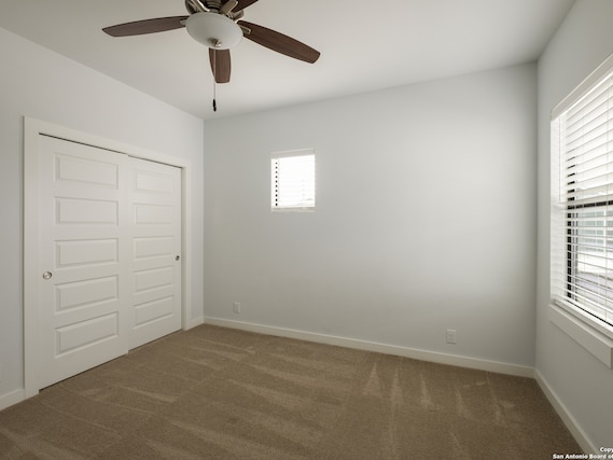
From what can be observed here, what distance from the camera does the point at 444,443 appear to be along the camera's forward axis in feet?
6.20

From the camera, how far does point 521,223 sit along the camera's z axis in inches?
107

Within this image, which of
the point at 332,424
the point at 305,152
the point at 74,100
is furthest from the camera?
the point at 305,152

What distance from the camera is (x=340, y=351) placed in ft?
10.6

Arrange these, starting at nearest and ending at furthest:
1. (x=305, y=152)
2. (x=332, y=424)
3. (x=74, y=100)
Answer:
(x=332, y=424) → (x=74, y=100) → (x=305, y=152)

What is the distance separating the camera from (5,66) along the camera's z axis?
7.14 ft

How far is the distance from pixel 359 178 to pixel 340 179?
204mm

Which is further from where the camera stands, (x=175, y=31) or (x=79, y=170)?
(x=79, y=170)

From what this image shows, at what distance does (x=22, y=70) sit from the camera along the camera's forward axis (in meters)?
2.26

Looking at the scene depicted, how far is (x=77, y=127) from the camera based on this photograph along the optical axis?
8.61ft

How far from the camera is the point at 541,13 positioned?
2.06m

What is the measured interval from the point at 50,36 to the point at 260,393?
3176mm

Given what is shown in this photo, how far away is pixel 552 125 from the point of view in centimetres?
233

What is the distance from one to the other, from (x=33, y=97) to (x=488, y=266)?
160 inches

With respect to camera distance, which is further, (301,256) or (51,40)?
(301,256)

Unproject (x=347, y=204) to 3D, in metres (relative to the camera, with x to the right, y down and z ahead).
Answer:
(0.44, -0.28, 3.33)

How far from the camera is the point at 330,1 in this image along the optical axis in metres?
1.93

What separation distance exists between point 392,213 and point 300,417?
202 cm

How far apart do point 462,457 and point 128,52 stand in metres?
3.70

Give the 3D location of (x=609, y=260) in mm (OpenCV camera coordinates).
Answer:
(1679, 168, 1726)

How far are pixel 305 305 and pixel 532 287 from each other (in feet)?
7.22

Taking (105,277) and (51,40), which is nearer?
(51,40)

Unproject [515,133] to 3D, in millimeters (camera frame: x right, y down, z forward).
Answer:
(1835, -852, 2718)
